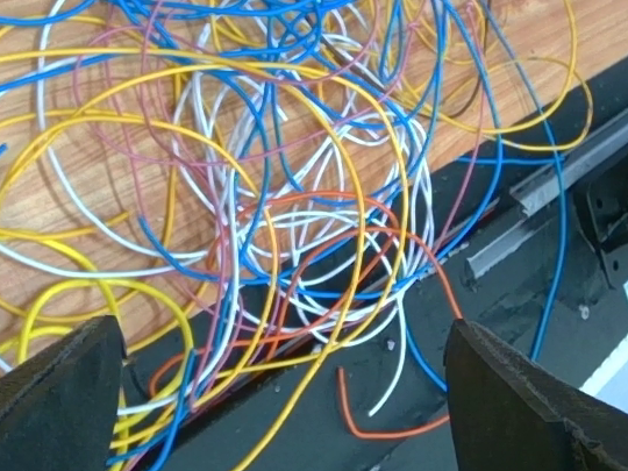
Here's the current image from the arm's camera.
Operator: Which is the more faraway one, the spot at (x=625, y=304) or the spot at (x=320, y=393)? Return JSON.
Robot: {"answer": "spot at (x=625, y=304)"}
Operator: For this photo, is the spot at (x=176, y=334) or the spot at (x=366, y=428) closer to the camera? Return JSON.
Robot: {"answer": "spot at (x=176, y=334)"}
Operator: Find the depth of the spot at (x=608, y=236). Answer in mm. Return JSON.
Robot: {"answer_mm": 455}
